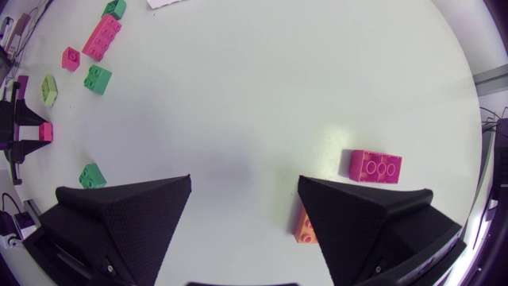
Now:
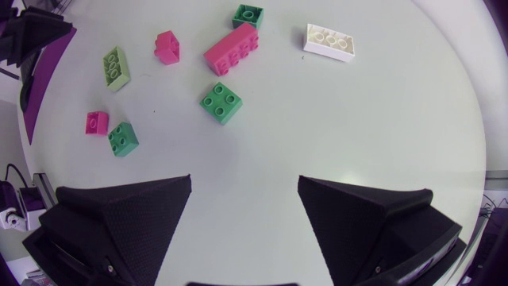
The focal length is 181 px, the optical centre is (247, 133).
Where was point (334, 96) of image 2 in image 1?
[183, 28]
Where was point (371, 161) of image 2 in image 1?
[243, 70]
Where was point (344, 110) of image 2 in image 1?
[195, 35]
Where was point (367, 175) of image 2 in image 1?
[242, 87]
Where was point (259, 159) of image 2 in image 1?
[126, 109]
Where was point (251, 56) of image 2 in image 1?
[118, 35]
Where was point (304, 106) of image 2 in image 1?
[155, 50]
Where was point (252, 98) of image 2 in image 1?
[117, 64]
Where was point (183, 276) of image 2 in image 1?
hidden
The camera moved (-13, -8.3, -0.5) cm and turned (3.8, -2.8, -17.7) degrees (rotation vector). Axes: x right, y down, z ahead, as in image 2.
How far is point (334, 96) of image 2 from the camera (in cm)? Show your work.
Match in image 1: (183, 28)
Lens distortion: too large to triangulate
Depth ≈ 19.4 cm
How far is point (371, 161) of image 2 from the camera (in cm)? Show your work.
Match in image 1: (243, 70)
Lens distortion: too large to triangulate
Depth ≈ 18.3 cm
